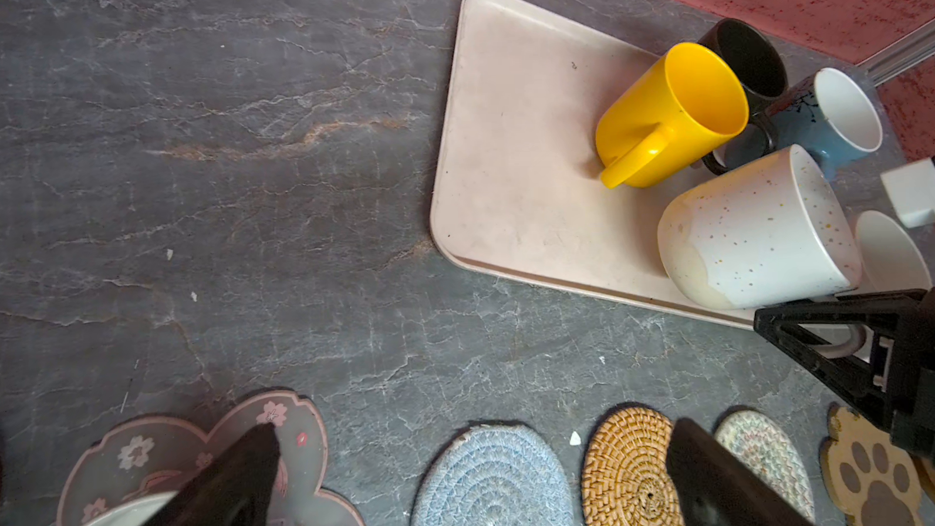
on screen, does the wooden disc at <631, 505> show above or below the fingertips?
Below

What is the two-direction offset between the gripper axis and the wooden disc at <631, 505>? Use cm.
Right by 11 centimeters, down by 20 centimeters

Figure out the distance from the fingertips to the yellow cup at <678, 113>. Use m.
0.28 meters

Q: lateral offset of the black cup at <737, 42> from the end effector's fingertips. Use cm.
Right by 25 centimeters

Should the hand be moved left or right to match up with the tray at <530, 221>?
Right

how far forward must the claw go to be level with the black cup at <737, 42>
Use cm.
33 centimeters

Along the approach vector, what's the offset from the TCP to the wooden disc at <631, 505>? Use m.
0.10 meters

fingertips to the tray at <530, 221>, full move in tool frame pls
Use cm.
Right by 5 centimeters, down by 6 centimeters, forward by 23 centimeters

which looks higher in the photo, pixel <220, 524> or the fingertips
The fingertips

